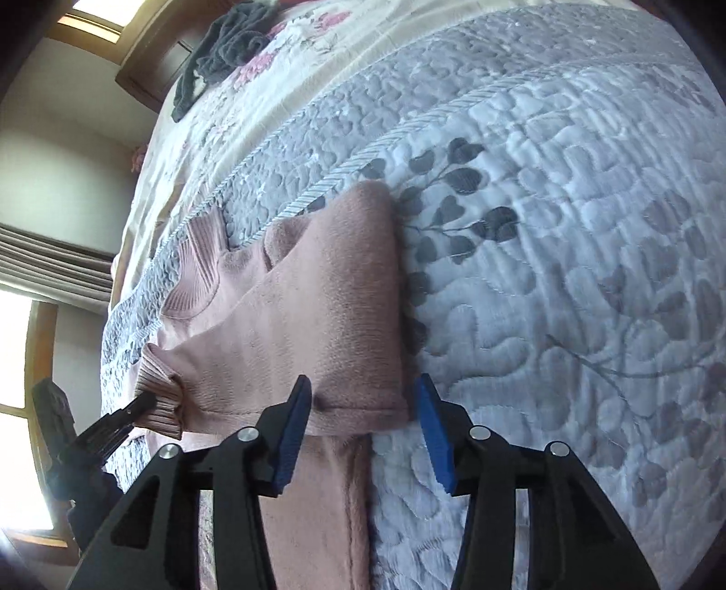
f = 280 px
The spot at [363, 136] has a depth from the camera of 20 cm.
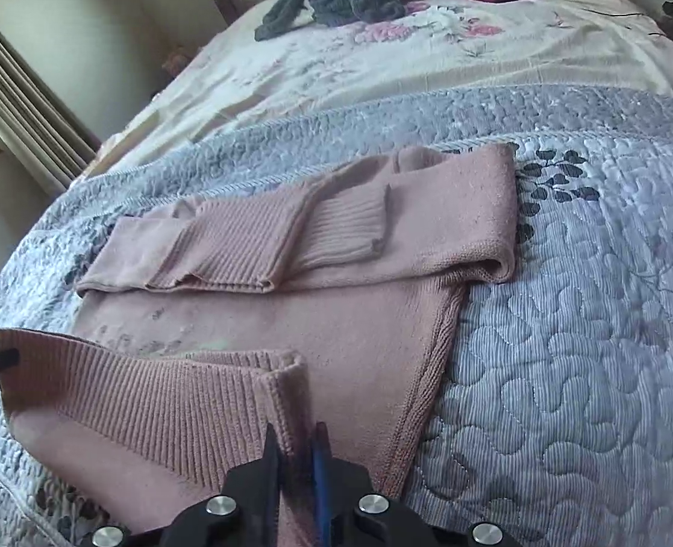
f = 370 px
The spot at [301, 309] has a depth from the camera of 29 cm.
